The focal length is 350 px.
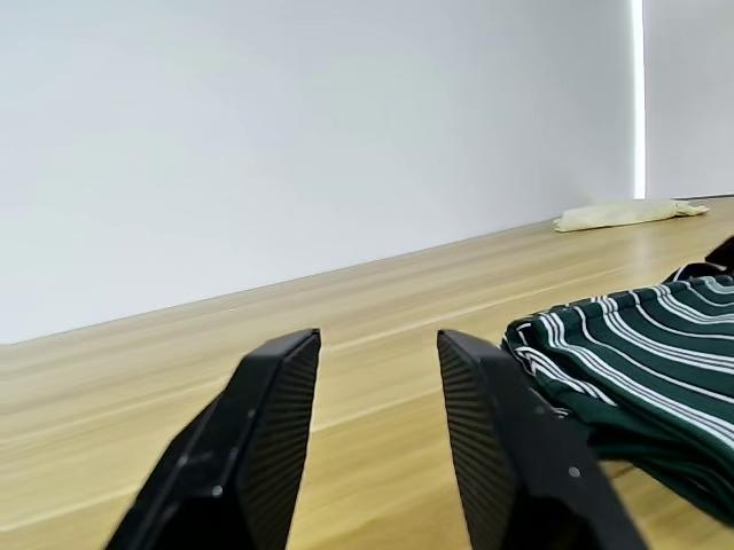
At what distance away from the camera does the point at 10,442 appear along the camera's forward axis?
0.263 metres

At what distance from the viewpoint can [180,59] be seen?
1.636 ft

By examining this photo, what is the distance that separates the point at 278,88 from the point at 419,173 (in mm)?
274

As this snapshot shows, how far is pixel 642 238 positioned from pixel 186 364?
64.9cm

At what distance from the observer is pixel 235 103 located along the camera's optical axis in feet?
1.740

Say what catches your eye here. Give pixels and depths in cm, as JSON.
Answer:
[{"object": "white wall", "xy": [288, 138], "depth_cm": 56.3}]

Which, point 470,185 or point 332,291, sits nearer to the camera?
point 332,291

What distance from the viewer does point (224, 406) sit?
0.205 ft

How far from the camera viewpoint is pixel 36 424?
285 mm

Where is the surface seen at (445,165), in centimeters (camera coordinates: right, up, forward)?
(13.8, 25.0, 66.2)

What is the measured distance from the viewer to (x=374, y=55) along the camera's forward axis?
0.576 m

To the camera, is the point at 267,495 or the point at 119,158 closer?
the point at 267,495

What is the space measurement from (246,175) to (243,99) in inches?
4.39

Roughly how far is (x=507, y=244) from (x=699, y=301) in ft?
1.277

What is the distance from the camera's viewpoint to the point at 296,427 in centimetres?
7.7

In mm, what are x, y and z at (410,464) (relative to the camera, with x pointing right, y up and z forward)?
(19, -87, 180)

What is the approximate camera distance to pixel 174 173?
52.8cm

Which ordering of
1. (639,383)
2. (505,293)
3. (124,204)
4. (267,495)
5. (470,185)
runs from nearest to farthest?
(267,495) → (639,383) → (505,293) → (124,204) → (470,185)
